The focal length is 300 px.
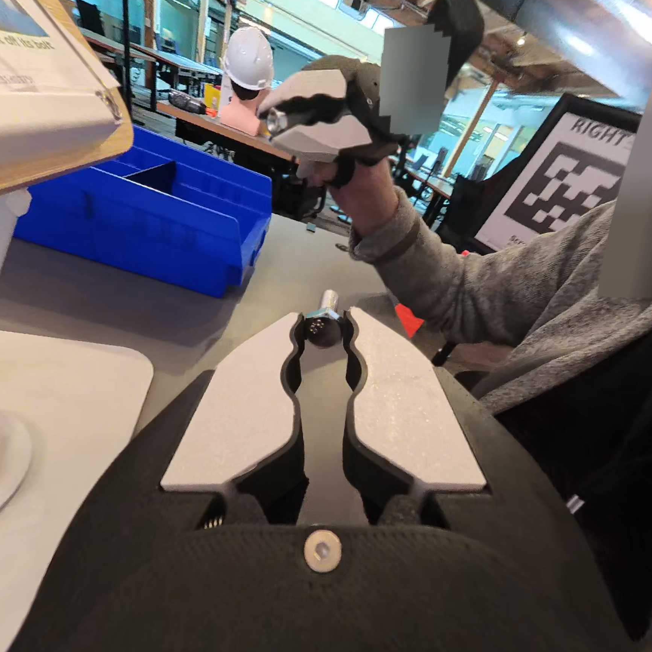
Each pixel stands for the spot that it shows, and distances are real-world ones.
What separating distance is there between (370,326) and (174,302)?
0.278 metres

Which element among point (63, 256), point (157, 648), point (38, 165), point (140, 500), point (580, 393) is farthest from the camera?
point (63, 256)

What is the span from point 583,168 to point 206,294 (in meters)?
0.717

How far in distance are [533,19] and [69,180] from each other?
4.927 m

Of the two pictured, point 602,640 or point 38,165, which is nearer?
point 602,640

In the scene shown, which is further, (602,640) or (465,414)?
(465,414)

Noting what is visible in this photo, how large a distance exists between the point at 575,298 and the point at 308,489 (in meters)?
0.354

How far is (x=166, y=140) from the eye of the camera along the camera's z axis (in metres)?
0.438

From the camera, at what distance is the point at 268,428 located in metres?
0.073

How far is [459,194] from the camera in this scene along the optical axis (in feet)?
7.843

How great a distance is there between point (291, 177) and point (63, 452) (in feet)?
6.659

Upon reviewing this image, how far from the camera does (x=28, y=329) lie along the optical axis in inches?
9.39

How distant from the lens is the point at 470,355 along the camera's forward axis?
2161 millimetres

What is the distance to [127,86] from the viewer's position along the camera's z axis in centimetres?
308.5

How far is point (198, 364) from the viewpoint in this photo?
0.884 ft

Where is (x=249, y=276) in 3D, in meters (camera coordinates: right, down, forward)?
(-0.106, -0.068, 0.423)

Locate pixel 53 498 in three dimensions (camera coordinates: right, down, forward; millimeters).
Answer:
(-147, 93, 158)

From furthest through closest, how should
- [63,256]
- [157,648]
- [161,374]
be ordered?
[63,256], [161,374], [157,648]

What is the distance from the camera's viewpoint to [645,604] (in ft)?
0.635

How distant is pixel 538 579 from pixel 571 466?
11.53 inches

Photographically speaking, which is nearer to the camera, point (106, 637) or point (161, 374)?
point (106, 637)

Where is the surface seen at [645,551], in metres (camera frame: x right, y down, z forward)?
(0.221, 0.157, 0.205)

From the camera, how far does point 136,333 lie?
273mm
